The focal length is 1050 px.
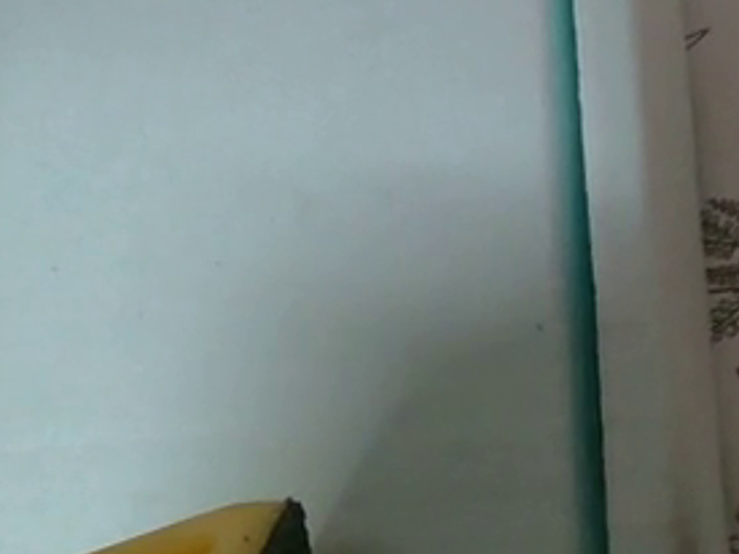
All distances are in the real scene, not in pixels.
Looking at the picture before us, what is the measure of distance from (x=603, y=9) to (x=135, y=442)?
0.066 metres

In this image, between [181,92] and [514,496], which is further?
[181,92]

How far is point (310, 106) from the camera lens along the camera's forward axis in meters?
0.112

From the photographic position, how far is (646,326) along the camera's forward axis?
8.9 centimetres

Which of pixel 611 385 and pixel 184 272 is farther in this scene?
pixel 184 272

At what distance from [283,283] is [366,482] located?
0.073 ft

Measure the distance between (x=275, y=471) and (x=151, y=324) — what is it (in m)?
0.023

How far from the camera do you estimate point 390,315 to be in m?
0.103

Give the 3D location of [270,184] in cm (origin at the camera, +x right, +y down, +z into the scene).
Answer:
(-1.0, -1.0, 11.4)

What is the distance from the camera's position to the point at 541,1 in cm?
9.9

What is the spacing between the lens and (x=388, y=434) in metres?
0.101

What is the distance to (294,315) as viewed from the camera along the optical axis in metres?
0.109

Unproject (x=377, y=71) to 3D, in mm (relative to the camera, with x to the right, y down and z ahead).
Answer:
(1, -21, 108)

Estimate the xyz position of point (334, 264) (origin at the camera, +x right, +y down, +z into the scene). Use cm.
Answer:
(-0.3, -0.1, 10.7)

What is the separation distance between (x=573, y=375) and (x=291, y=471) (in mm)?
31

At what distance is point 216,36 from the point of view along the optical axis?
0.121 meters

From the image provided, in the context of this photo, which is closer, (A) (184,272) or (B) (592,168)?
(B) (592,168)

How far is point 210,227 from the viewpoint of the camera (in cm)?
11.7

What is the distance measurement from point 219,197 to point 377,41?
24mm

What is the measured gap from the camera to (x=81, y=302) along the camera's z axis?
12.4cm

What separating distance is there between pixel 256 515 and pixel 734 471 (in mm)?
62
